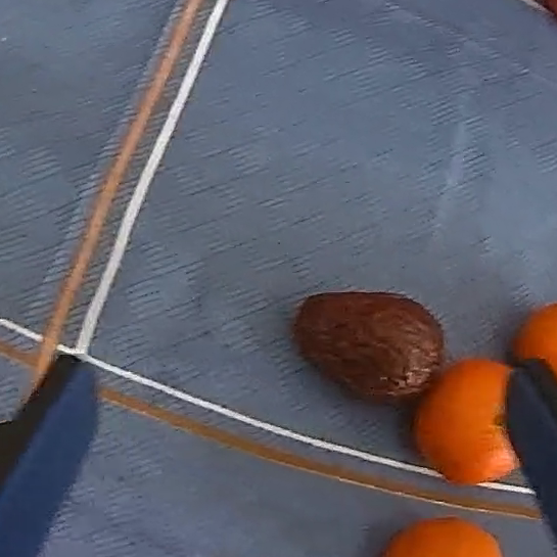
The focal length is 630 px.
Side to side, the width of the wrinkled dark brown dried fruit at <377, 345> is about 0.042 meters.
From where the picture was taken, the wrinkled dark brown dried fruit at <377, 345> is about 0.168 meters away.
